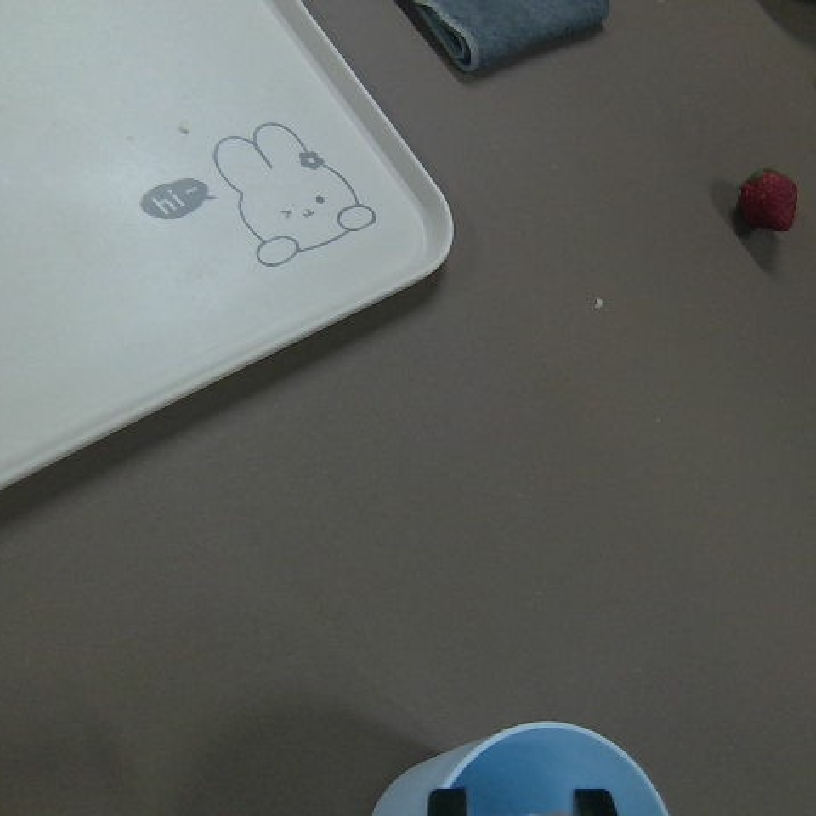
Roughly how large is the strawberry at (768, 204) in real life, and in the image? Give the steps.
Actual size ≈ 3.2 cm
Endpoints: (768, 169), (768, 228)
Apparent size = 228 − 169 = 59 px
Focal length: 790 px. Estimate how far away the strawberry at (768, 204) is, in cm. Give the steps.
Distance from the camera = focal length × actual size ÷ apparent size = 790 × 3.2 ÷ 59 = 42.8 cm
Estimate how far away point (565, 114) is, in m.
0.430
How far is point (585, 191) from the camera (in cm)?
41.4
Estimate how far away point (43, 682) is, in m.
0.243
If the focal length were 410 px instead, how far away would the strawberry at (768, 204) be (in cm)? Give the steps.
Distance from the camera = focal length × actual size ÷ apparent size = 410 × 3.2 ÷ 59 = 22.2 cm
